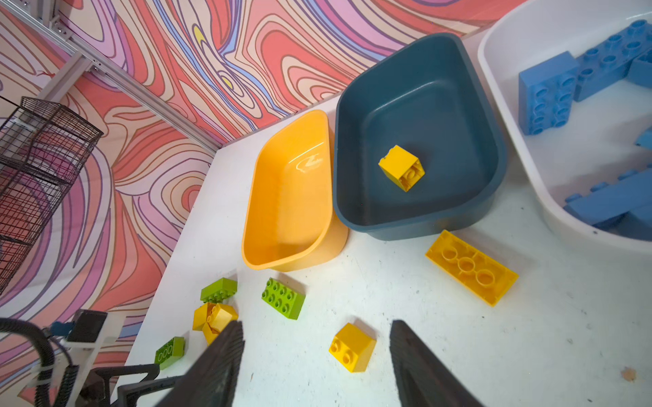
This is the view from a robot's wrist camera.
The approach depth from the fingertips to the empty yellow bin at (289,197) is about 329 mm.
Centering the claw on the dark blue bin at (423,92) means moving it 169 mm right and 73 mm up.
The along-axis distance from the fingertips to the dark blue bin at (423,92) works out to 308 mm.
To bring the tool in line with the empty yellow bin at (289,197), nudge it left.
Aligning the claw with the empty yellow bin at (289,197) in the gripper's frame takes 40 mm left and 98 mm down.
